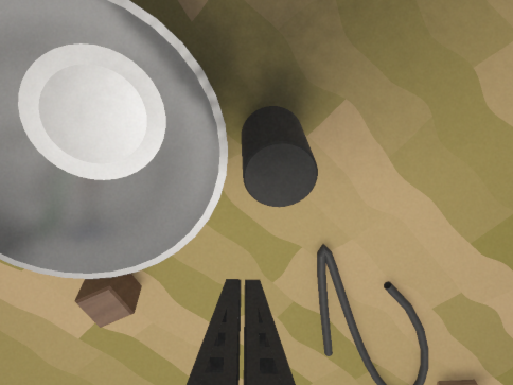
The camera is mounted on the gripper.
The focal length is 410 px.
How far left or right, up or down, and forward or back must the fingertips move to reach the cube seen at (109,298) in cm? left by 6.9cm, down by 6.8cm, forward by 5.9cm
fingertips to the bowl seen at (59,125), full move in tool frame pls
Answer in cm. left by 8.5cm, up by 2.0cm, forward by 7.8cm
how far ahead of the gripper tips is the cylinder along its axis
Answer in cm. about 4.4cm
Distance from the jaw tips to point (335,333) along the approach axis in cm? about 8.5cm
how much left or right till im lined up with the cylinder
Answer in cm. right by 1.3cm
Estimate how far point (335,333) sits to the left or right of the gripper tips. Answer in cm. right by 5.7cm
